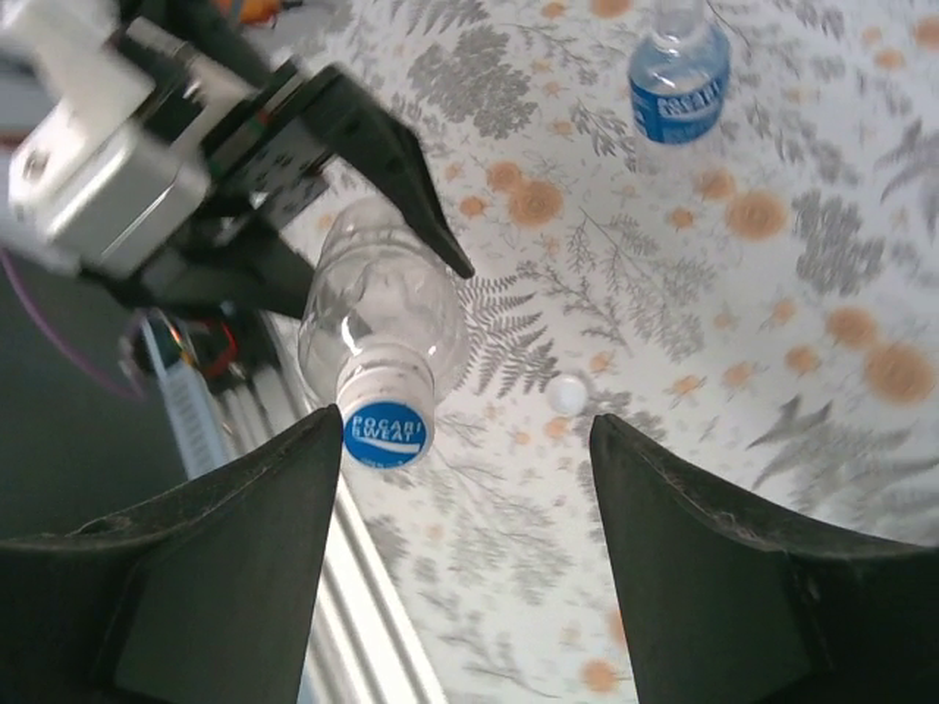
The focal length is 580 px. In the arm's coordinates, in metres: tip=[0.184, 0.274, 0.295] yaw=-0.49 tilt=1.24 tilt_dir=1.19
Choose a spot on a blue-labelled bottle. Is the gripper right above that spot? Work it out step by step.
Blue-labelled bottle: pixel (383, 341)
Going straight down, the gripper lands at: (592, 513)
Error right in the picture ≈ -0.036 m
Error up in the picture ≈ 0.035 m
Picture right, in the arm's axes = (cos(yaw), sin(yaw)) = (cos(-0.49), sin(-0.49)) = (0.882, -0.471)
Picture up, in the arm's axes = (-sin(yaw), cos(yaw)) = (0.471, 0.882)
Move = error right * picture right + error up * picture up = -0.036 * (0.882, -0.471) + 0.035 * (0.471, 0.882) = (-0.015, 0.048) m
New position = tip + move = (0.184, 0.274) + (-0.015, 0.048) = (0.169, 0.322) m
Distance to move = sqrt((-0.015)^2 + 0.048^2) = 0.050 m
Lined up (within 0.02 m)? 0.050 >= 0.02, so no
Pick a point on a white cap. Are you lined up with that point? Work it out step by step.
White cap: pixel (386, 402)
Going straight down, the gripper lands at: (592, 513)
Error right in the picture ≈ -0.025 m
Error up in the picture ≈ 0.009 m
Picture right, in the arm's axes = (cos(yaw), sin(yaw)) = (cos(-0.49), sin(-0.49)) = (0.882, -0.471)
Picture up, in the arm's axes = (-sin(yaw), cos(yaw)) = (0.471, 0.882)
Move = error right * picture right + error up * picture up = -0.025 * (0.882, -0.471) + 0.009 * (0.471, 0.882) = (-0.018, 0.020) m
New position = tip + move = (0.184, 0.274) + (-0.018, 0.020) = (0.166, 0.294) m
Distance to move = sqrt((-0.018)^2 + 0.020^2) = 0.027 m
Lined up (within 0.02 m)? 0.027 >= 0.02, so no
